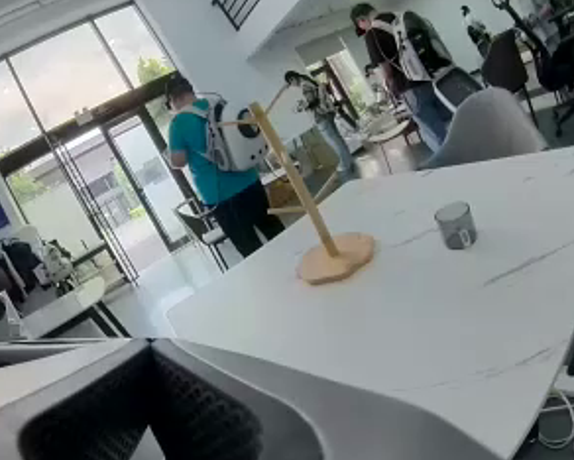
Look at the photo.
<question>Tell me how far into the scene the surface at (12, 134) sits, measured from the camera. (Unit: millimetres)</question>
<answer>It's roughly 2863 millimetres from the lens.</answer>
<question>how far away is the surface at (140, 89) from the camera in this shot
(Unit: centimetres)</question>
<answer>The camera is 401.2 centimetres from the surface at (140, 89).</answer>
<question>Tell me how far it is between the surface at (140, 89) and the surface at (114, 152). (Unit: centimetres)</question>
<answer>Approximately 115.0 centimetres.</answer>
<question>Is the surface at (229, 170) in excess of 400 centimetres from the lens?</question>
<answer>No</answer>
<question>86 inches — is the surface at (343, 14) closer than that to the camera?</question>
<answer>No</answer>
